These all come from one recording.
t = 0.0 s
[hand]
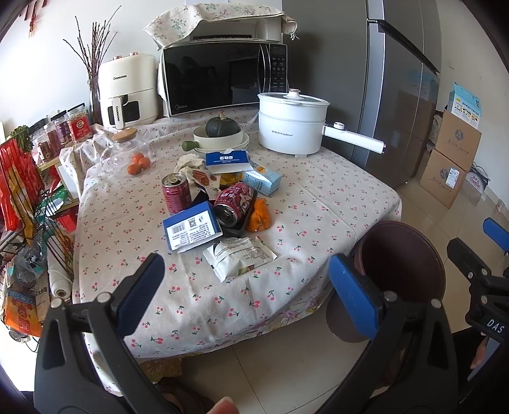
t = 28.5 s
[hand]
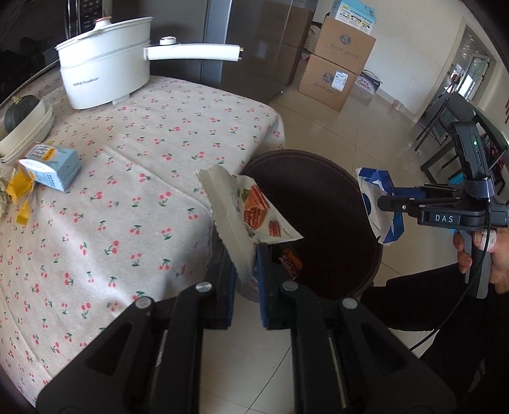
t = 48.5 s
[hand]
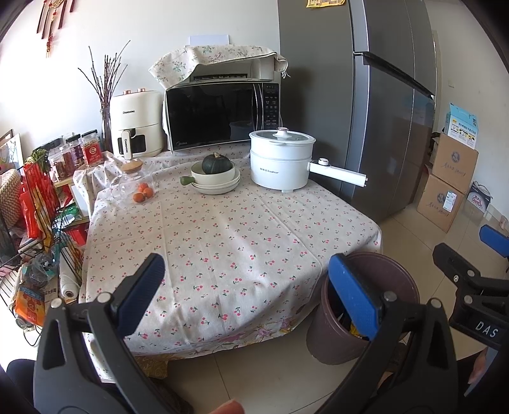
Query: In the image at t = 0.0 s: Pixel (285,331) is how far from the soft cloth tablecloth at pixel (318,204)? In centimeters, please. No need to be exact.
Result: 37
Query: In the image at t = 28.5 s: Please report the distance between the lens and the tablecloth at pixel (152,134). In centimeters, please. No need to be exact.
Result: 26
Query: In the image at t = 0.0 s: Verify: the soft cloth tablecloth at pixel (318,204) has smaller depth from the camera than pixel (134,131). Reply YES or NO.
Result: YES
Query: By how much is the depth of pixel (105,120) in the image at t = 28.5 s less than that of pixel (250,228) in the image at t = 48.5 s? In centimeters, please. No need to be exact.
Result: 22
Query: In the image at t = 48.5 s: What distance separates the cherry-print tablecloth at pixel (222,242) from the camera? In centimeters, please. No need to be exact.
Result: 46
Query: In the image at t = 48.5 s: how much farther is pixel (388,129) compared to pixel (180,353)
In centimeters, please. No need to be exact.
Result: 26
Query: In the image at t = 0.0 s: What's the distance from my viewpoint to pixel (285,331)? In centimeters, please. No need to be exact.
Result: 46
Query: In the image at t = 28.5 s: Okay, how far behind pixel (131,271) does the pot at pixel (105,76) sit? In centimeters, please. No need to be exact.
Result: 10
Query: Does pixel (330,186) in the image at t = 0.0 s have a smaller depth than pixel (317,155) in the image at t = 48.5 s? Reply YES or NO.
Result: YES
